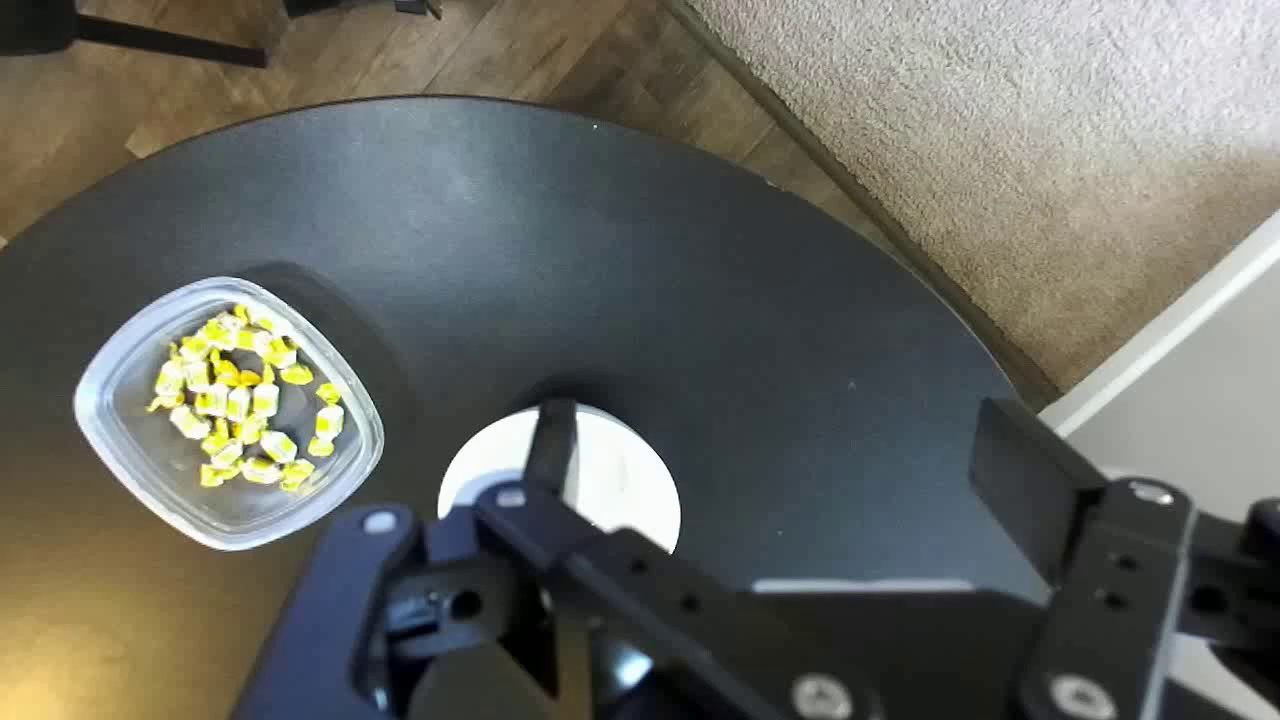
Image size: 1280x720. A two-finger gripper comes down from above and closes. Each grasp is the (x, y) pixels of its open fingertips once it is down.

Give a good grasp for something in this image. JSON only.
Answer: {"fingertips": [[285, 427], [349, 508]]}

